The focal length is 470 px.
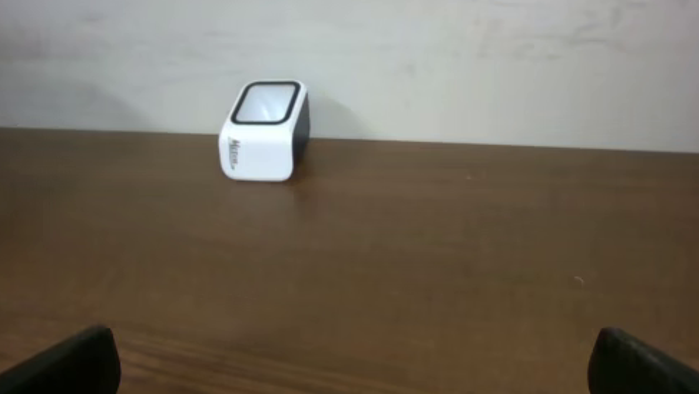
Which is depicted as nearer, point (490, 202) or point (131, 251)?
point (131, 251)

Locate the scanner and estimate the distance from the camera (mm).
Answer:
(267,131), 531 mm

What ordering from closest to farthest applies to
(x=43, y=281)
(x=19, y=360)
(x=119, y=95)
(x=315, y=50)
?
(x=19, y=360), (x=43, y=281), (x=315, y=50), (x=119, y=95)

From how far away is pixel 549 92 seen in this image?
1.844 feet

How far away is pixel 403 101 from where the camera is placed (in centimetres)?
61.0

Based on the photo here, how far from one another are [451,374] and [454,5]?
0.417 metres

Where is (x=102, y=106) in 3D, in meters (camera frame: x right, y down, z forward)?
(-0.391, -0.143, 0.725)

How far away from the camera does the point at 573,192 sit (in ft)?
1.616

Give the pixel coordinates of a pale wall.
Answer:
(466,13)

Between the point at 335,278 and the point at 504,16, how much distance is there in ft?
1.195

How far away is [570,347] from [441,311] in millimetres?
89

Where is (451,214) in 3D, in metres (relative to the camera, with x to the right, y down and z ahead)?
(0.103, 0.017, 0.469)

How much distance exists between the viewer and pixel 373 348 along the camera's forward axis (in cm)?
32.4

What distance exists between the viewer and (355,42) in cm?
58.6

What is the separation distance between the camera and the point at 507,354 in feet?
1.024

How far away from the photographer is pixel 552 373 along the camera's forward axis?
0.973 feet

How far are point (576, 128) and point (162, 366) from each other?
0.524m

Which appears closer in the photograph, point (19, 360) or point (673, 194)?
point (19, 360)

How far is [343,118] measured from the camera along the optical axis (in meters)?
0.641
